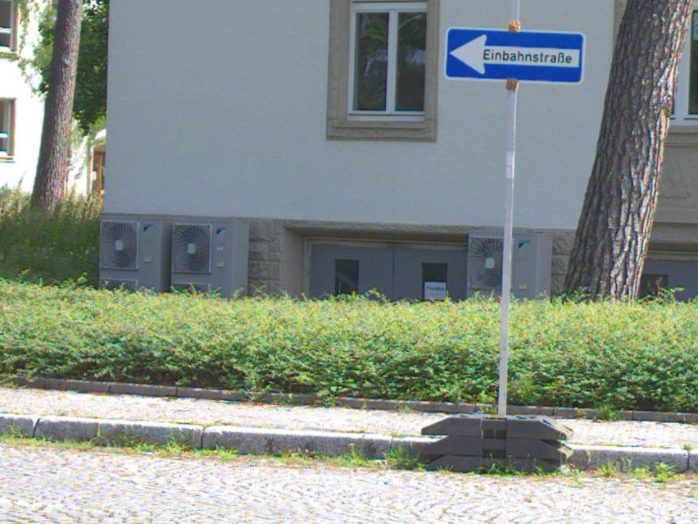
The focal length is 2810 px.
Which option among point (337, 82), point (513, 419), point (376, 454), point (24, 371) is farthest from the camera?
point (337, 82)

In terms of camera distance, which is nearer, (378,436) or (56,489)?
(56,489)

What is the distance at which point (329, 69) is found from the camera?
1330 inches

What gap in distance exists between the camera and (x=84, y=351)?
62.2ft

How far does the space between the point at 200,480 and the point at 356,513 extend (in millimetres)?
1717

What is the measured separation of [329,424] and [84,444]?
4.89 feet

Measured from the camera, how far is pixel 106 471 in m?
14.7

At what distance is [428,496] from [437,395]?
394cm

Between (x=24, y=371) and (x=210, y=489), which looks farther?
(x=24, y=371)

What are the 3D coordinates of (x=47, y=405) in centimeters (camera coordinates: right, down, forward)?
(-189, 89, 1765)

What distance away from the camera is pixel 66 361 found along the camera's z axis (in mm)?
19019

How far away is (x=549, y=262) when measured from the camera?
31.5m

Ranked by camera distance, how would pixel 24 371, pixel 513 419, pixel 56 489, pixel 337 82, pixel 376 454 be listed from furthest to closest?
pixel 337 82, pixel 24 371, pixel 513 419, pixel 376 454, pixel 56 489

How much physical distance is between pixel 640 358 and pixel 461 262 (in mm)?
15098

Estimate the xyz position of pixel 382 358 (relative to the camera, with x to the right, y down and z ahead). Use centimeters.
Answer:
(22, 62, 1827)

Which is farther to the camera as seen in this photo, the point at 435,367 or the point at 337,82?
the point at 337,82

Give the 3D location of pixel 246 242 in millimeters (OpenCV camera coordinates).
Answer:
(-1239, -233, 33870)

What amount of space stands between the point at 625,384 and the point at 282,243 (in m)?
16.5

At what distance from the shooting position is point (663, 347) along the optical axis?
1815 centimetres

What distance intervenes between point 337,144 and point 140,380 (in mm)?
15294

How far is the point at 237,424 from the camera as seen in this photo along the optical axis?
16.9 metres

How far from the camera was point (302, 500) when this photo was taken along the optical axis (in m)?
13.7

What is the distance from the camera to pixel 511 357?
714 inches
